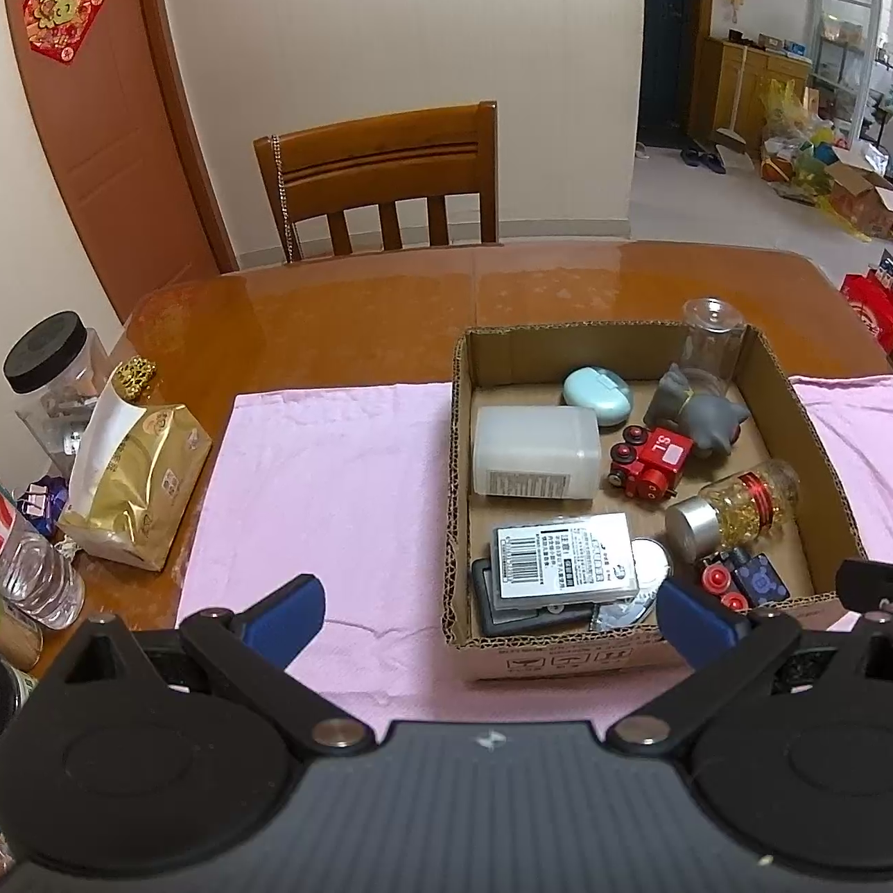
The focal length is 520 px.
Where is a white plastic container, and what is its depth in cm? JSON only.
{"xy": [529, 450], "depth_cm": 32.7}
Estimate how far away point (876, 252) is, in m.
2.16
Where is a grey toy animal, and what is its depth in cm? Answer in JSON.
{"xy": [706, 419], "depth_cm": 34.7}
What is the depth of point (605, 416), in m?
0.38
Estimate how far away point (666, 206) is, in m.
2.31
